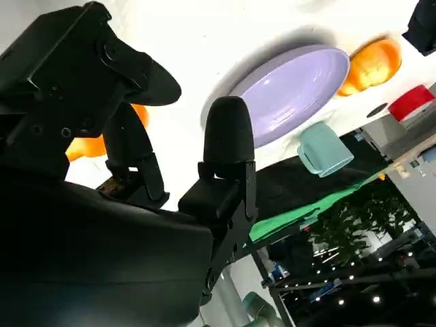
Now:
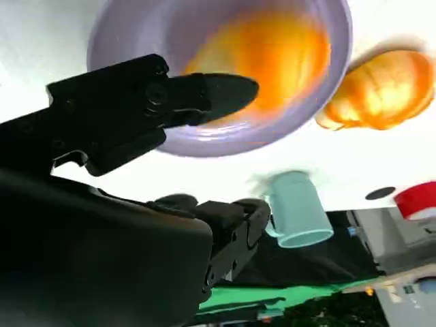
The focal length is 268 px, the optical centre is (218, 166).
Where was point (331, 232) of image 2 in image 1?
[352, 157]
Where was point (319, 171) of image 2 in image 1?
[332, 116]
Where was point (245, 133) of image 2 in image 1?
[286, 120]
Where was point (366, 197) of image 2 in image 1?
[367, 116]
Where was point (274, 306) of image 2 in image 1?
[311, 216]
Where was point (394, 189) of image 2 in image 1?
[386, 103]
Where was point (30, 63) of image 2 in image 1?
[171, 139]
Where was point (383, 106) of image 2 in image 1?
[372, 82]
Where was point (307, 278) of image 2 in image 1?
[333, 187]
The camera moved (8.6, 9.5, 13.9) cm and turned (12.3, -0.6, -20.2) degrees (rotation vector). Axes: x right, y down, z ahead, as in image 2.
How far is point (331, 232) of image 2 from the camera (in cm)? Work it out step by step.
In image 1: (352, 157)
Lens distortion: small
With the camera's turn undone = (352, 157) rotated by (-12.3, 0.6, 20.2) degrees = (345, 264)
Parallax in y = 264 - 232 = 32 px
Pixels from centre = 264 - 166 = 98 px
Depth = (focal length * move down - pixels from centre * move ahead) / parallax = (268 * 9.5 - 98 * 13.9) / 32 = (2546 - 1362.2) / 32 = 1183.8 / 32 = 37.0 cm
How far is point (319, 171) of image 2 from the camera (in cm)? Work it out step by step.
In image 1: (332, 116)
Lens distortion: small
With the camera's turn undone = (332, 116) rotated by (-12.3, 0.6, 20.2) degrees = (335, 216)
Parallax in y = 216 - 171 = 45 px
Pixels from centre = 216 - 166 = 50 px
Depth = (focal length * move down - pixels from centre * move ahead) / parallax = (268 * 9.5 - 50 * 13.9) / 45 = (2546 - 695) / 45 = 1851 / 45 = 41.1 cm
